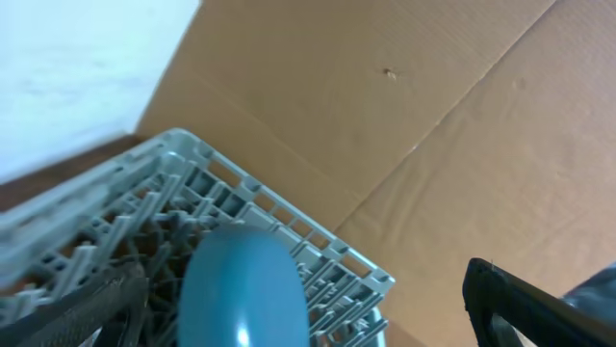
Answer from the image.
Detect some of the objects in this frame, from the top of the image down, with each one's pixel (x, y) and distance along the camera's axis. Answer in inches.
- brown cardboard sheet: [319, 100]; 20.1 in
- brown cardboard sheet: [520, 175]; 20.0 in
- gray plastic crate: [151, 203]; 15.8 in

